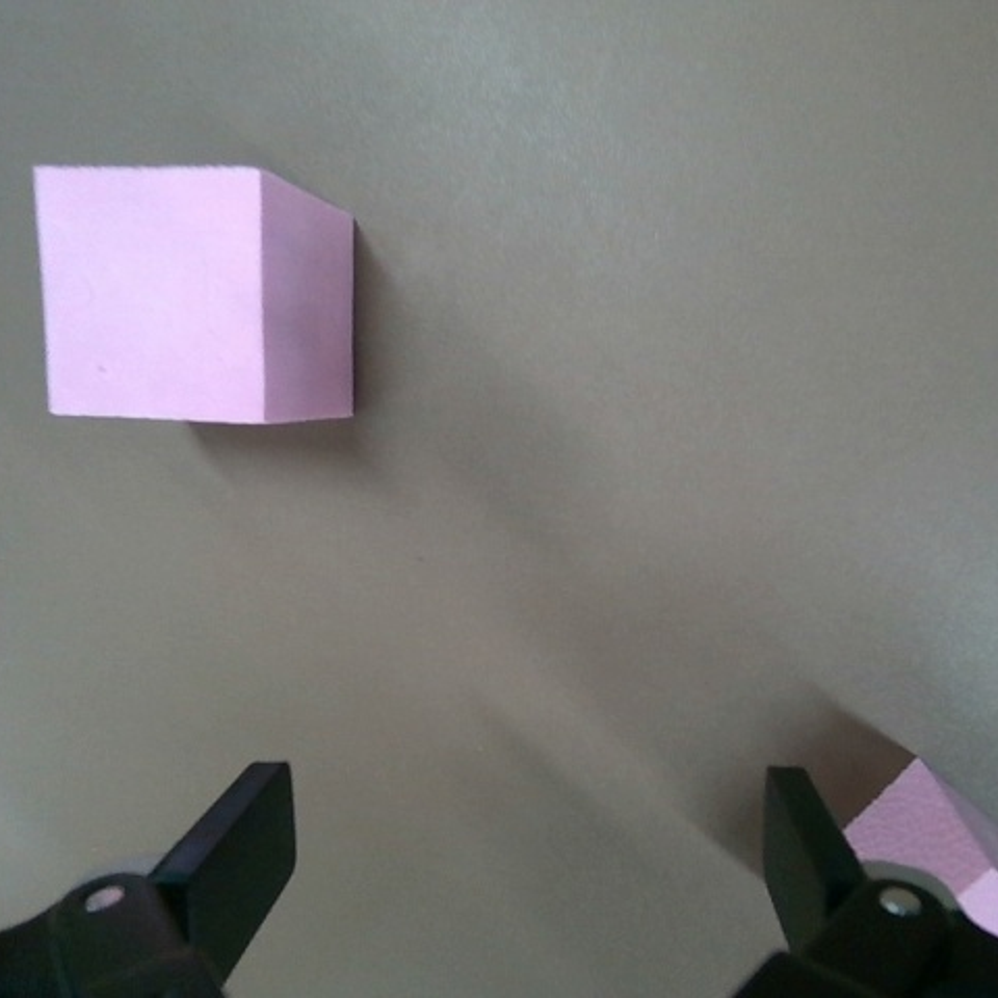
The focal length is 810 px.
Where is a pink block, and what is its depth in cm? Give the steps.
Position in the image: (200, 281)
Edges: (194, 167), (194, 421)
Size in the image = 421 - 167 = 254 px
Real size ~ 6.1 cm
Distance = focal length * real size / size in the image = 810 * 6.1 / 254 = 19.5 cm
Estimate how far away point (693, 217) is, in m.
0.237
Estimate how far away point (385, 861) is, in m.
0.279
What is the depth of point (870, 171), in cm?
23.0
